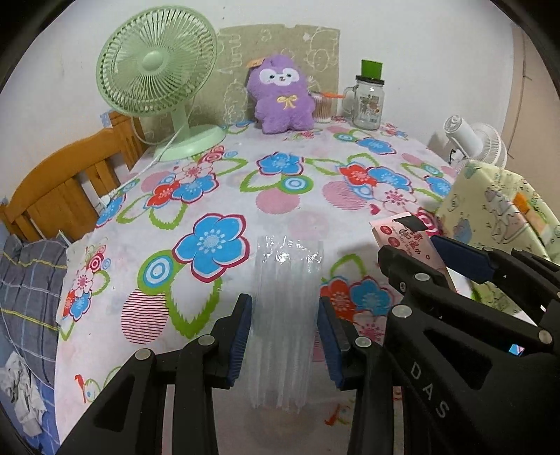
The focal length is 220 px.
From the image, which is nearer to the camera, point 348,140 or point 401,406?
point 401,406

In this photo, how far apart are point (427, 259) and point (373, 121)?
0.46 m

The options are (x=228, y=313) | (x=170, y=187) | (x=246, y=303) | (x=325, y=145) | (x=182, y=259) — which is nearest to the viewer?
(x=246, y=303)

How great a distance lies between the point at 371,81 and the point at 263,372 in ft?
1.82

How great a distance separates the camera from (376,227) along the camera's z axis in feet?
0.44

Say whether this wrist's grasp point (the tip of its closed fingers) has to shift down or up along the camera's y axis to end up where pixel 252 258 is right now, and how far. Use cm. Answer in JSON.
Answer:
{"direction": "up", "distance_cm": 2.2}

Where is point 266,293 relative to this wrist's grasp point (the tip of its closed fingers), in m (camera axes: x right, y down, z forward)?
(-0.009, -0.008, -0.014)

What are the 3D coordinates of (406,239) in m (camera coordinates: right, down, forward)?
(0.081, -0.003, 0.124)

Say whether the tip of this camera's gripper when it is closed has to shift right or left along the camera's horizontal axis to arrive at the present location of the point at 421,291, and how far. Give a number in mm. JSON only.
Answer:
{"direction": "right", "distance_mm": 54}

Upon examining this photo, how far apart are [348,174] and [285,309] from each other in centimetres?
25.4

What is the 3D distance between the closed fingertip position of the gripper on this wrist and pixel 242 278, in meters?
0.07

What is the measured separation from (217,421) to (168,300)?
115mm

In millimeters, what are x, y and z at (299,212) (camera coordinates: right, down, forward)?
(20, -36, 244)

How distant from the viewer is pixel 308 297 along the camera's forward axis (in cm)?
11.6

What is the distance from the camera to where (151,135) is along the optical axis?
1.519 ft

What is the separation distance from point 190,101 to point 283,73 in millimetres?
249

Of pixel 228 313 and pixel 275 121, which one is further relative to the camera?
pixel 275 121

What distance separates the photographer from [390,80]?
0.46 m

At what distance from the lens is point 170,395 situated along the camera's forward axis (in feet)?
0.33

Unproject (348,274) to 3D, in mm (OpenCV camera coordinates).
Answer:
(59, 27, 187)

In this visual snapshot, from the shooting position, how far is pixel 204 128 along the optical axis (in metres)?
0.43

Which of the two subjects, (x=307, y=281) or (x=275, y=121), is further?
(x=275, y=121)

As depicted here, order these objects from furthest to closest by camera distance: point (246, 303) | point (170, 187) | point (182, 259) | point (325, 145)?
1. point (325, 145)
2. point (170, 187)
3. point (182, 259)
4. point (246, 303)

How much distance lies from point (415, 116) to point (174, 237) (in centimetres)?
82.7

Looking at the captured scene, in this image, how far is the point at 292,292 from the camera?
0.12m

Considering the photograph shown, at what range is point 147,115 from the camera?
0.902ft

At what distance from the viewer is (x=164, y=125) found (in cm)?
45.7
